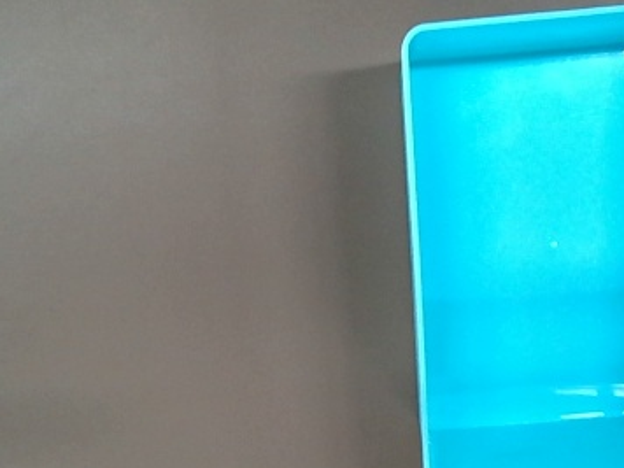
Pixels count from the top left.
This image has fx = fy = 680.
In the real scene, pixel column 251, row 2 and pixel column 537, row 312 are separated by 0.327 m, point to point.
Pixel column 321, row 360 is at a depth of 0.556 m.
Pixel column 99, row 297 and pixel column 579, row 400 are 0.407 m apart.
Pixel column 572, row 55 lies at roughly 0.522 m from the camera.
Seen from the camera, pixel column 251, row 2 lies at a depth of 0.524 m.
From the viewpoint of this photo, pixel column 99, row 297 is 0.554 m away.
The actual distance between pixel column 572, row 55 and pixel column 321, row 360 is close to 0.304 m.
